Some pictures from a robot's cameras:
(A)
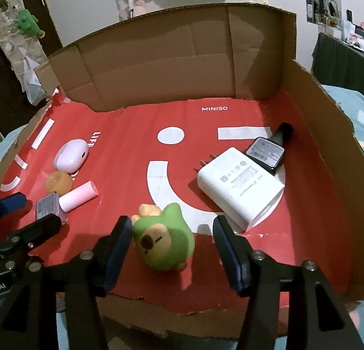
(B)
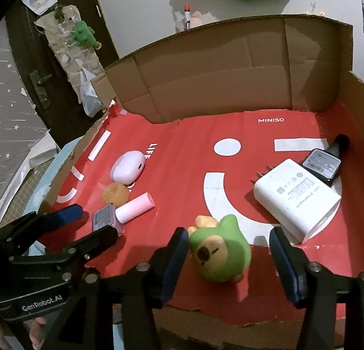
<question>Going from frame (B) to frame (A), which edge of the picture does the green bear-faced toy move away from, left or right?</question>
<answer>right</answer>
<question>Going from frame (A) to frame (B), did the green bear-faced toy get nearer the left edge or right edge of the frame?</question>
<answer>right edge</answer>
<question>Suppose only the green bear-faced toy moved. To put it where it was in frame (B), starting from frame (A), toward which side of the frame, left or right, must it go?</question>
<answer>right</answer>
